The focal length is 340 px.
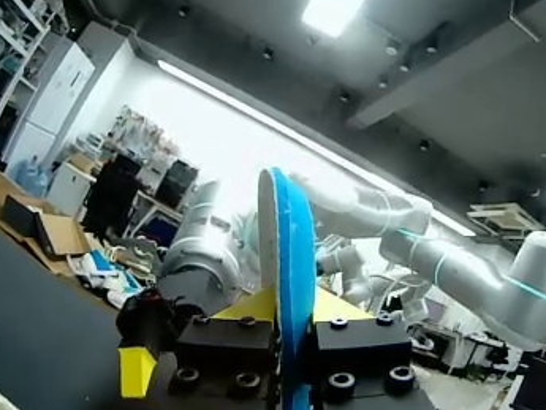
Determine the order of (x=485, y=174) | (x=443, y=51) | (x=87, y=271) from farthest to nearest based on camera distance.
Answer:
(x=485, y=174) > (x=443, y=51) > (x=87, y=271)

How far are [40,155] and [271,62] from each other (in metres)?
3.534

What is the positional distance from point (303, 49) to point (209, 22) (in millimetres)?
1495

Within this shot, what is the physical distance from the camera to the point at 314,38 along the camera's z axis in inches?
143.52

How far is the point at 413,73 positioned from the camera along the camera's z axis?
292.2 centimetres

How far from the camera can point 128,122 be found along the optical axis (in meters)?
4.572

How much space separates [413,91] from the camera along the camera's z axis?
122.60 inches

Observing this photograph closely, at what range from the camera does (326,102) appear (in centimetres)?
464.0

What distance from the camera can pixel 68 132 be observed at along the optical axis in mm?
3913

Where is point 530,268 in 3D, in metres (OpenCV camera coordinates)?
(0.378, 0.108, 0.384)

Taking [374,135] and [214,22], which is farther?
[374,135]

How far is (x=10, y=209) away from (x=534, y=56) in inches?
156.09

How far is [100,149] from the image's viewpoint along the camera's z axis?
4334 mm

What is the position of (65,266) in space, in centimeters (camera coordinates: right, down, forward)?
(-90.3, 29.3, 124.5)

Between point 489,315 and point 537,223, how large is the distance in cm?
495.6

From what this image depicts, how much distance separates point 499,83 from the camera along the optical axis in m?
2.761

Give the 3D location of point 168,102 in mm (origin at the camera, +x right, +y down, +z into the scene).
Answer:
(-1589, -1506, 4684)

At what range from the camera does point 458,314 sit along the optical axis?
5165 mm

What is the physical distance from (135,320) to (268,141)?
470.5 centimetres

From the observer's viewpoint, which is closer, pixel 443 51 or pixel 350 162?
pixel 443 51

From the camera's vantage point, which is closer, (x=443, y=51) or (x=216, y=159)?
(x=443, y=51)

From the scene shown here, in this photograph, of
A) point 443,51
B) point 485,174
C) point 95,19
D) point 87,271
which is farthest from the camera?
point 485,174

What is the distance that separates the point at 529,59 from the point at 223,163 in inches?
160.86
